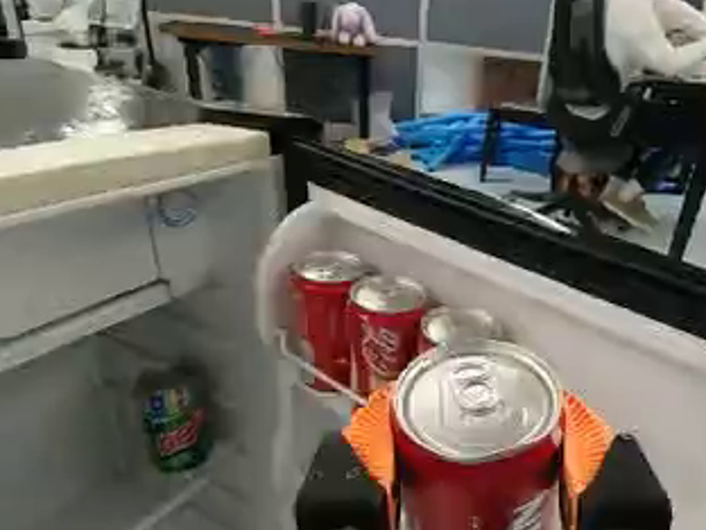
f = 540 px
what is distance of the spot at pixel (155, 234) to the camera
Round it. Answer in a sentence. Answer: The distance between the lens and the spot at pixel (155, 234) is 53 cm.
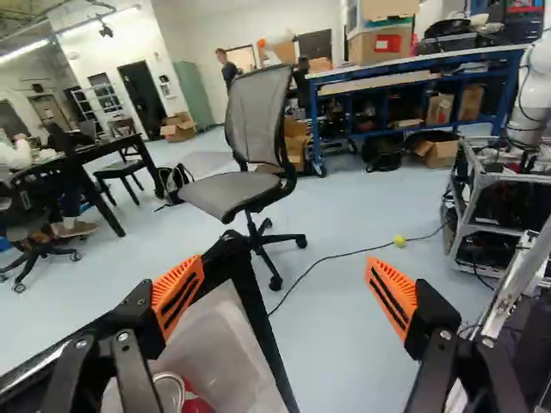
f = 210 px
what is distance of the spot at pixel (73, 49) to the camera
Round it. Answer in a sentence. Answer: The distance between the lens and the spot at pixel (73, 49) is 517 cm.
